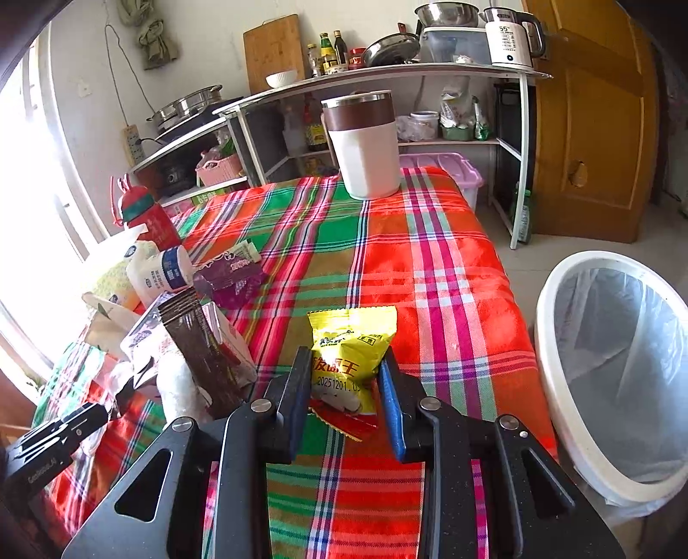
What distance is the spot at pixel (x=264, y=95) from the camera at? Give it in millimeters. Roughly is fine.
683
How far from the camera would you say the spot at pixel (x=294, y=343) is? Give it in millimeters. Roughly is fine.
178
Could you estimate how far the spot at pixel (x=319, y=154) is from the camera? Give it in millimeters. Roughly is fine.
1129
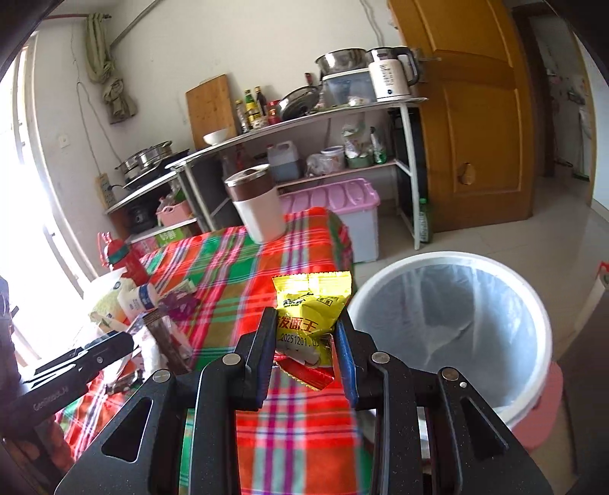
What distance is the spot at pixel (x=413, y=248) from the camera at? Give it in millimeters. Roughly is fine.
1088
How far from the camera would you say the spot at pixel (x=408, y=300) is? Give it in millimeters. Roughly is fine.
302
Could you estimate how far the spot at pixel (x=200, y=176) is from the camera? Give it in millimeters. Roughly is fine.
1055
